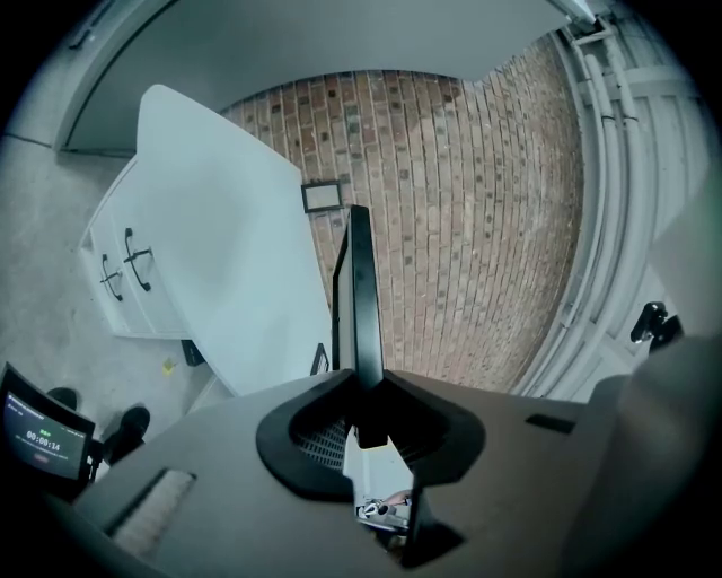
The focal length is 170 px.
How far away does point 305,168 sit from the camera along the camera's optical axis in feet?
1.880

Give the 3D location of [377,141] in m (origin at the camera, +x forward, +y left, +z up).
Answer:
(0.543, -0.051, 0.564)

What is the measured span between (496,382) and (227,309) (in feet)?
6.786

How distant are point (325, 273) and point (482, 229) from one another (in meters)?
0.773

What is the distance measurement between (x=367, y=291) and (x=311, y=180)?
0.679m

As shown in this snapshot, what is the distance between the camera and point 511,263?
78.0 cm

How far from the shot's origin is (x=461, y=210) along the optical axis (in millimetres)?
664

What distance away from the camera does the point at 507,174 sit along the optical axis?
1.915ft

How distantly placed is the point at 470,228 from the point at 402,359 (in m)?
0.846

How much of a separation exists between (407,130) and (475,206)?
0.437 m

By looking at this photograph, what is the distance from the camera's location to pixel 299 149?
538mm

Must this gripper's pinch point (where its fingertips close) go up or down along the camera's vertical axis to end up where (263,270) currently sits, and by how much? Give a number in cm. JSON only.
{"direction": "up", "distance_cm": 8.8}

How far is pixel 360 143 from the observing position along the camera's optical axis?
545 millimetres

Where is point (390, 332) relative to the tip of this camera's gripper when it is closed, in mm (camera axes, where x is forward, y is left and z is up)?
(818, -141, -197)

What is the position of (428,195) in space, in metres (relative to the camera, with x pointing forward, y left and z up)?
(0.638, -0.266, 0.382)

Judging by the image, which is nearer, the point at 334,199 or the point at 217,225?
the point at 217,225

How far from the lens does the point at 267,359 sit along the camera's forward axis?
0.283 metres

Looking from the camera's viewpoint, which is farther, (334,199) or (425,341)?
(425,341)

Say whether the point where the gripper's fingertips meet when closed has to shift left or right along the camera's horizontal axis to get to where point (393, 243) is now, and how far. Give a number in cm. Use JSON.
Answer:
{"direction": "right", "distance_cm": 11.8}

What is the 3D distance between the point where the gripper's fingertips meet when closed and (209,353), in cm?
20.6

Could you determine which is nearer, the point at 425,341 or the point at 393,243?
the point at 393,243

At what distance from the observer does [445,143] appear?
54.3 cm

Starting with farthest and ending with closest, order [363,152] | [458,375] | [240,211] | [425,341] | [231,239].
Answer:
1. [458,375]
2. [425,341]
3. [363,152]
4. [240,211]
5. [231,239]

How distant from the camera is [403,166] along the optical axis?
58.7 cm

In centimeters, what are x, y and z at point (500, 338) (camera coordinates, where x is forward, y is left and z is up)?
(102.5, -98.9, -36.8)

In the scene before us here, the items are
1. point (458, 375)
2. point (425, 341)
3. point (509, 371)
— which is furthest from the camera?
point (509, 371)

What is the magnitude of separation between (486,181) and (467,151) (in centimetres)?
15.9
